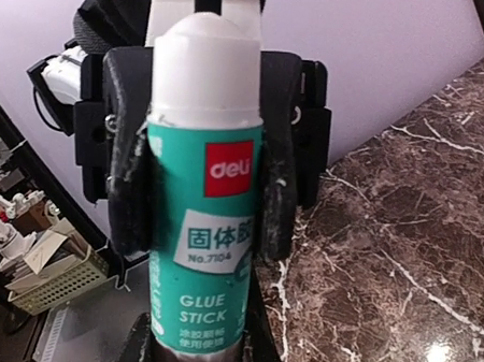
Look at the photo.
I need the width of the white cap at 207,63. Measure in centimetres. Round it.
Something like 2 centimeters.
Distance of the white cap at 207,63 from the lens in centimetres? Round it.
Somewhere near 6 centimeters.
